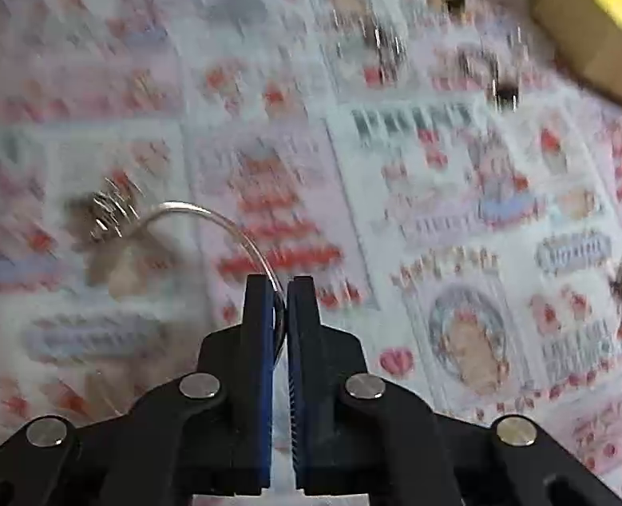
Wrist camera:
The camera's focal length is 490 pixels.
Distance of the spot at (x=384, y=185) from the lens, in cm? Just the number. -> 17.4
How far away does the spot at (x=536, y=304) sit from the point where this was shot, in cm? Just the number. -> 16.5
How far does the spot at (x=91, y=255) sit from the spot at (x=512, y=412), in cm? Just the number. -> 14.6
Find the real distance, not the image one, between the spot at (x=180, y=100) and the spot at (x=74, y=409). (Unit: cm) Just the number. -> 11.6
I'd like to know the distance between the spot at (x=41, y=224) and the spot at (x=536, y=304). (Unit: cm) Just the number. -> 17.3
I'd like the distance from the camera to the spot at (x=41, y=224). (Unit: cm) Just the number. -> 14.5
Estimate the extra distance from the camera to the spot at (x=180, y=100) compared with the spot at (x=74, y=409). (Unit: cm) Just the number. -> 4.4
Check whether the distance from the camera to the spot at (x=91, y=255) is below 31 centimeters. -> yes
